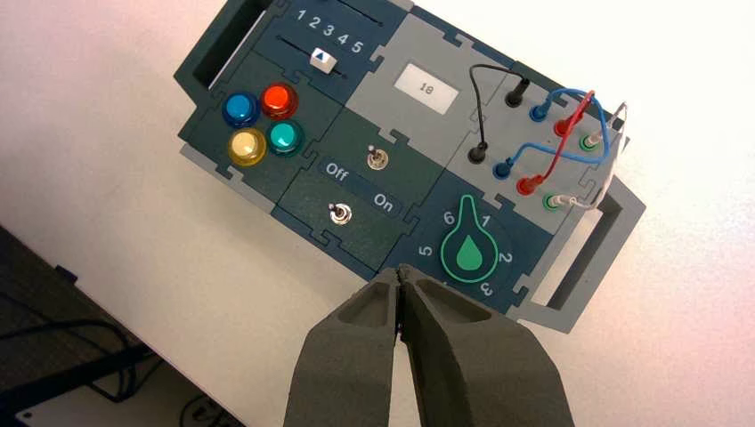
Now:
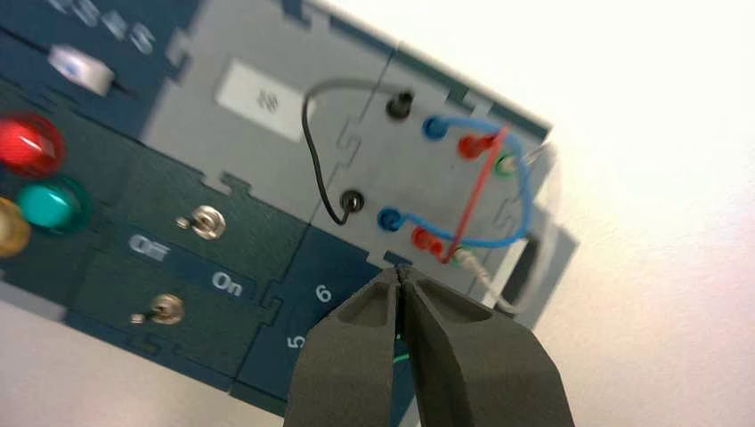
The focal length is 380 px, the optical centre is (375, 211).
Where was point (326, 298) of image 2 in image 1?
[450, 221]
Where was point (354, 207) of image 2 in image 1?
[477, 160]
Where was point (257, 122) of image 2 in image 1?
[419, 100]
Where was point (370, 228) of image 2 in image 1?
[487, 175]
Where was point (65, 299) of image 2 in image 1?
[275, 198]
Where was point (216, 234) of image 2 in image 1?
[381, 168]
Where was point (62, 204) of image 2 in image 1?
[290, 138]
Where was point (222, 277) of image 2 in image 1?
[380, 197]
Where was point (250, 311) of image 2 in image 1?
[396, 224]
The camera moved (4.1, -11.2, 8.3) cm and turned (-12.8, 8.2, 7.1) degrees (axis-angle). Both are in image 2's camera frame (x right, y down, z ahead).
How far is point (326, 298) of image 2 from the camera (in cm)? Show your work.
Match in image 1: (450, 221)
Lens distortion: small
Without the rotation = (450, 221) rotated by (12.8, -8.2, -7.1) degrees = (391, 130)
Disparity in y = 130 - 298 = -168 px
Pixels from centre = 130 - 211 = -81 px
Depth = (focal length * move down - pixels from centre * move ahead) / disparity = (380 * (-11.2) - (-81) * 8.3) / (-168) = (-4256 - (-672.3)) / (-168) = -3583.7 / (-168) = 21.3 cm
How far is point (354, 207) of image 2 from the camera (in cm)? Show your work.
Match in image 1: (477, 160)
Lens distortion: small
Without the rotation = (477, 160) rotated by (12.8, -8.2, -7.1) degrees = (412, 63)
Disparity in y = 63 - 207 = -144 px
Pixels from centre = 63 - 211 = -148 px
Depth = (focal length * move down - pixels from centre * move ahead) / disparity = (380 * (-11.2) - (-148) * 8.3) / (-144) = (-4256 - (-1228.4)) / (-144) = -3027.6 / (-144) = 21.0 cm
